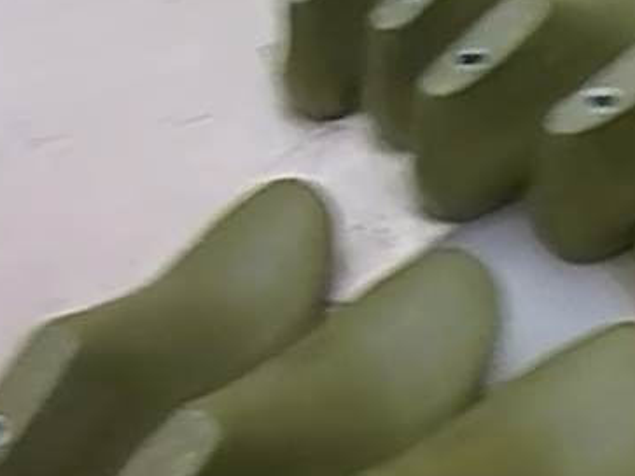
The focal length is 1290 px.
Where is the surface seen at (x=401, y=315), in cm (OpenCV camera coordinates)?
(3.7, 3.4, 56.5)

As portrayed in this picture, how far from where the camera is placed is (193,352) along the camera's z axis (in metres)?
0.549

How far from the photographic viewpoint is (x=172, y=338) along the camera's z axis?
1.799 ft

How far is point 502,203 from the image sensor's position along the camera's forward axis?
65.6 cm

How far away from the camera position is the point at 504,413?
53.8 centimetres

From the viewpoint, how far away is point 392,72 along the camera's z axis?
2.221 feet

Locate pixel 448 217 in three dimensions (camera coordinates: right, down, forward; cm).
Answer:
(6.7, -1.0, 65.6)

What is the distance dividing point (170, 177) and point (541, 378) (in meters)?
0.249

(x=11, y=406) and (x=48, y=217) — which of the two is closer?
(x=11, y=406)

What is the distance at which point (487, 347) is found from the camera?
556 millimetres

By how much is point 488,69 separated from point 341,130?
12.2 cm

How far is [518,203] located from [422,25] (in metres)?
0.105

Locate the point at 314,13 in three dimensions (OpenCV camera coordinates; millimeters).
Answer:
(-2, -122, 698)

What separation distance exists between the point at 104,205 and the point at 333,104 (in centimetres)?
14.0

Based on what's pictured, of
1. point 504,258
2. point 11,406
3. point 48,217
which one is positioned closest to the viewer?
point 11,406

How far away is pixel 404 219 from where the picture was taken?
2.159 ft

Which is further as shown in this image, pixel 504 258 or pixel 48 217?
pixel 48 217

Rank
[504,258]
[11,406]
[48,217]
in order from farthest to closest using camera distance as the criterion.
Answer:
[48,217], [504,258], [11,406]

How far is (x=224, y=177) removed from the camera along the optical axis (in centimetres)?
69.6

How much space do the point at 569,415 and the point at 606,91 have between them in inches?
6.15

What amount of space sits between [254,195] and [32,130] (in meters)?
0.175

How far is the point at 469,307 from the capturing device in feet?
1.857
